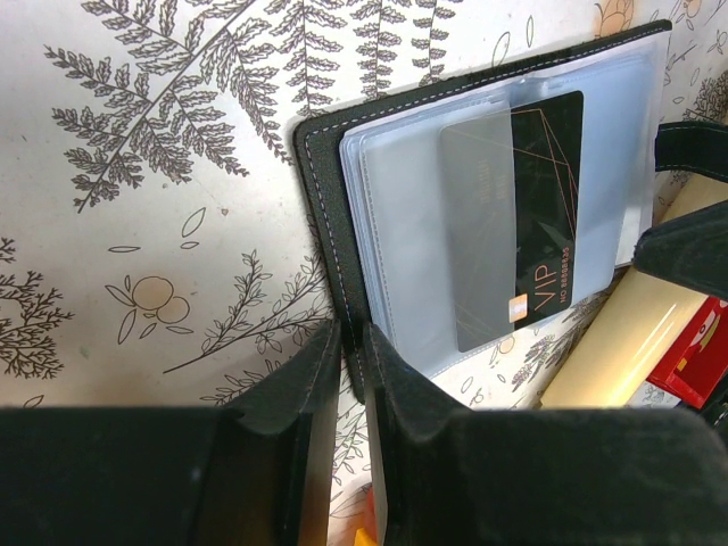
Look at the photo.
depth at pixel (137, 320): 4.7 inches
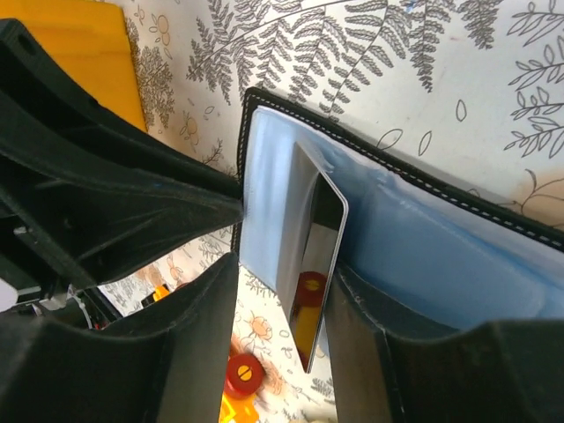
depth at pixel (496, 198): 4.2 inches
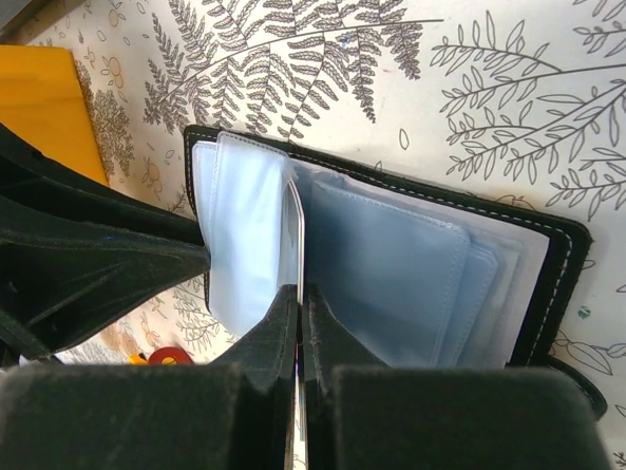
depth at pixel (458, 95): 4.6 inches
